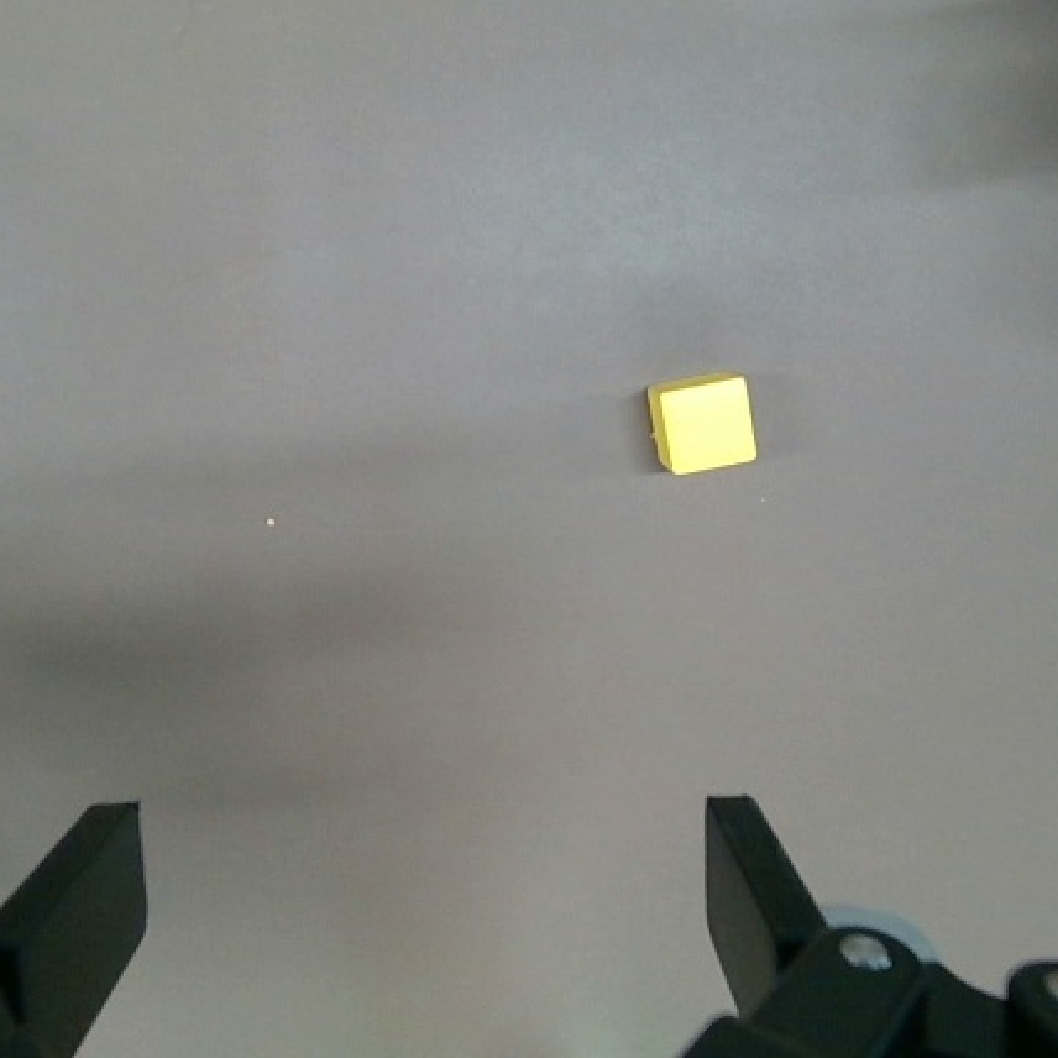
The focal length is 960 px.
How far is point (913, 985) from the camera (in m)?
0.101
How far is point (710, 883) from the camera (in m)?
0.177
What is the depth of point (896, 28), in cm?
55.3
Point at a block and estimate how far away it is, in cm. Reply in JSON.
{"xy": [705, 428], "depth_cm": 54.4}
